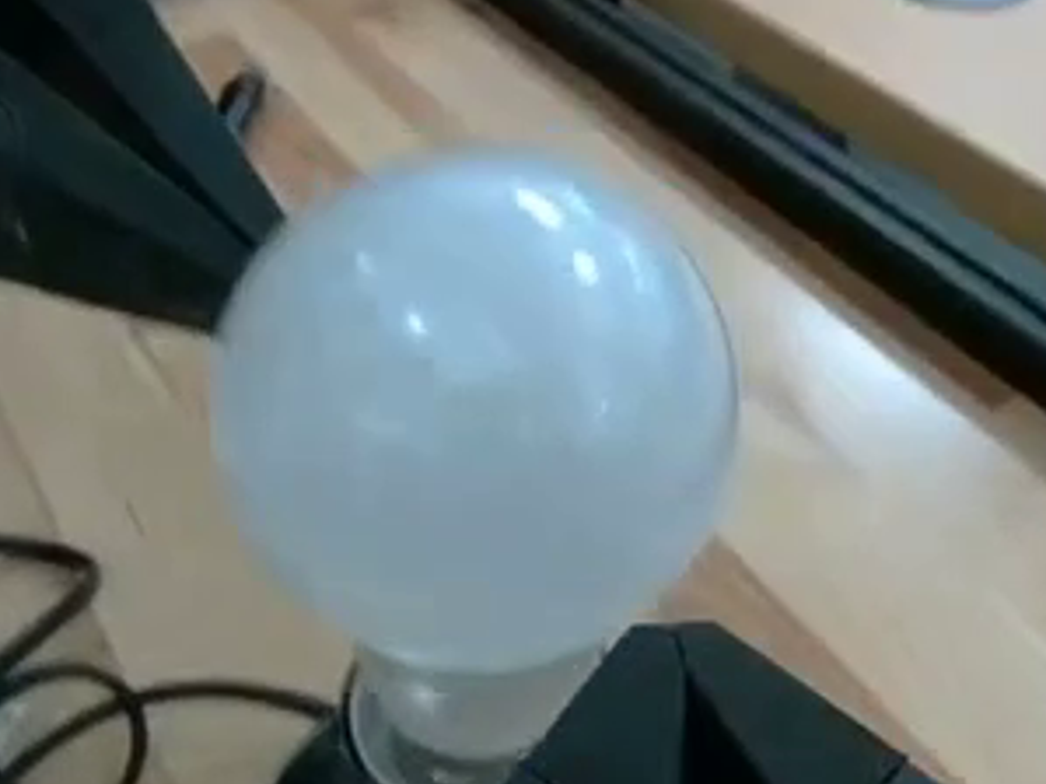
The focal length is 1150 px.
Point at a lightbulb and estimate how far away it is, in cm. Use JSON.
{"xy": [474, 362], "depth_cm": 10.9}
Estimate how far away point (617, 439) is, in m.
0.114
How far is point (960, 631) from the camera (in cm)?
26.8
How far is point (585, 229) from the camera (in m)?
0.117
